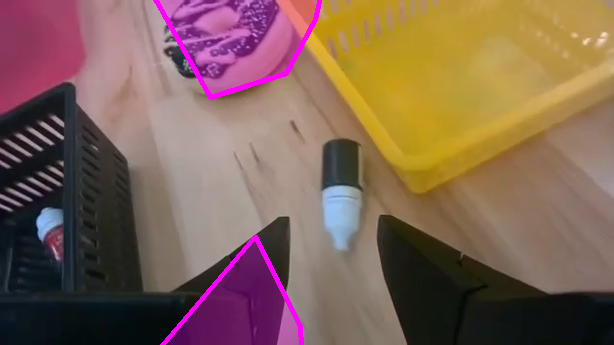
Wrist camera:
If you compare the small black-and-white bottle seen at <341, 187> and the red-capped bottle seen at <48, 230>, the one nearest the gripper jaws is the small black-and-white bottle.
